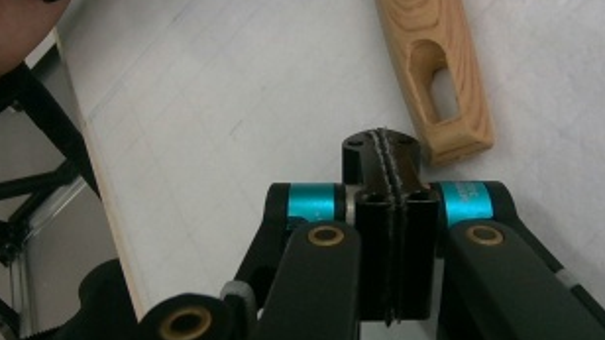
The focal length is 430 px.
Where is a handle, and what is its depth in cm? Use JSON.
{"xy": [429, 44], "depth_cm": 10.8}
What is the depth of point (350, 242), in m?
0.066
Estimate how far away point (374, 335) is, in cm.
9.5
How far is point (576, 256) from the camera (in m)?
0.085
